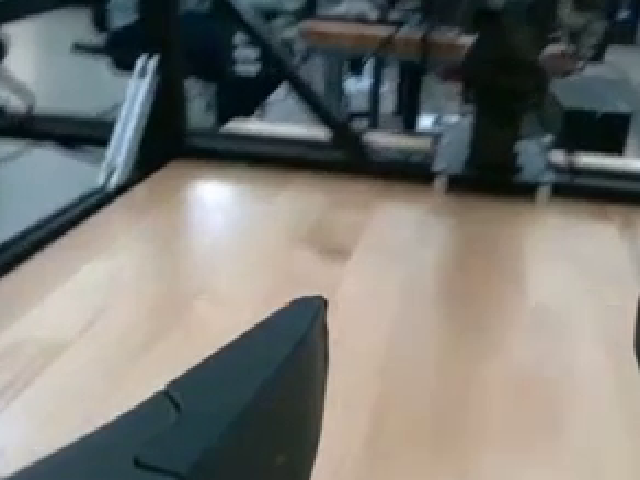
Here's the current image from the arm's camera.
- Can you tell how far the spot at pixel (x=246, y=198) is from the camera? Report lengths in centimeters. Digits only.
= 68.2
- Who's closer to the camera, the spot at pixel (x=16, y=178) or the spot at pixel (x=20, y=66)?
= spot at pixel (x=16, y=178)
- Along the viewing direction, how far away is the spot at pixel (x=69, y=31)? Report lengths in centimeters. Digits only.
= 91.4
